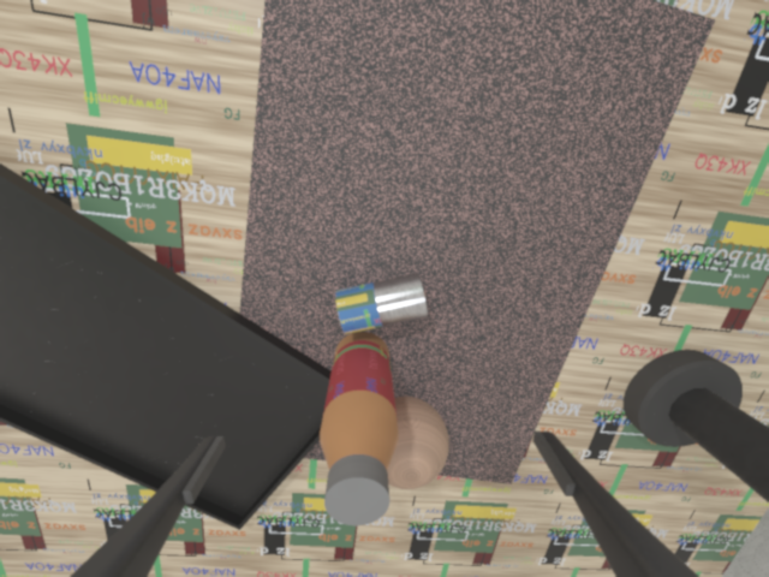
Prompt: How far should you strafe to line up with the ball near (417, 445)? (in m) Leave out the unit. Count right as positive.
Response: +0.026

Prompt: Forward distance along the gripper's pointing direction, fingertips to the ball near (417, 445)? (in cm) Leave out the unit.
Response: 9.8

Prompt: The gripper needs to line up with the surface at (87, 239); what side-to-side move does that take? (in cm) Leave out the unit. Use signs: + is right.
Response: -20.4

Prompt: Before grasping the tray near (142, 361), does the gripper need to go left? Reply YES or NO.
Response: YES

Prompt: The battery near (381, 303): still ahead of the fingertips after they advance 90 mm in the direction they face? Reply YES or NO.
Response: YES

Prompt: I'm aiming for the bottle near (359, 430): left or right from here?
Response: left

